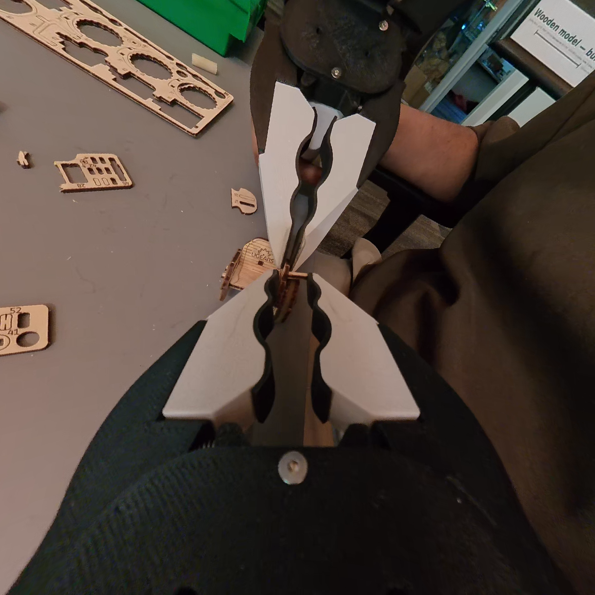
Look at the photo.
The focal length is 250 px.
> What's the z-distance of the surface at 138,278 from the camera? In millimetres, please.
roughly 147mm
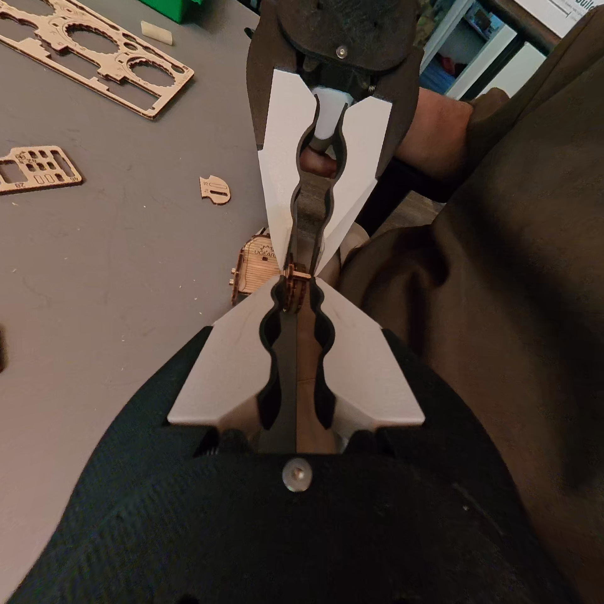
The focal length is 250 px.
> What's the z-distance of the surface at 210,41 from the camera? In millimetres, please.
roughly 287mm
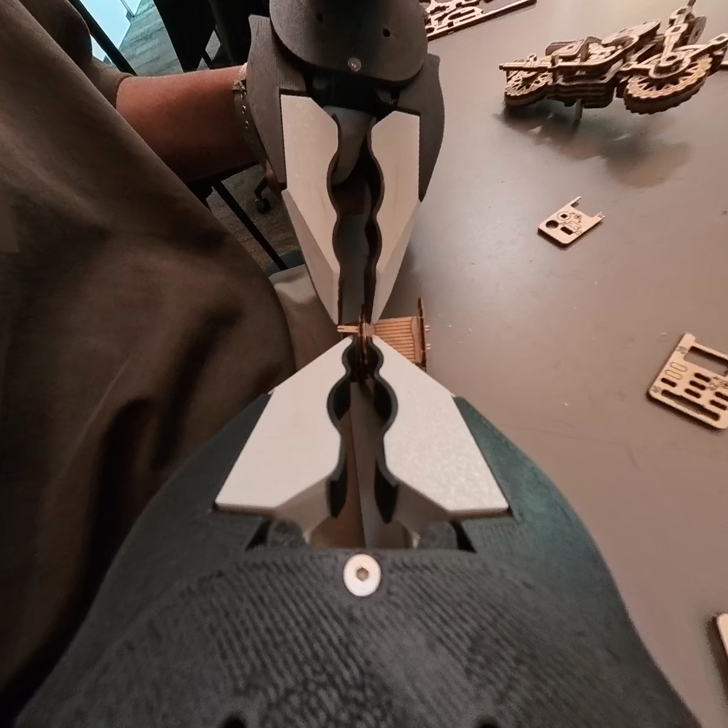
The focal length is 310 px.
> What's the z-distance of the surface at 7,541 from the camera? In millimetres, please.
roughly 124mm
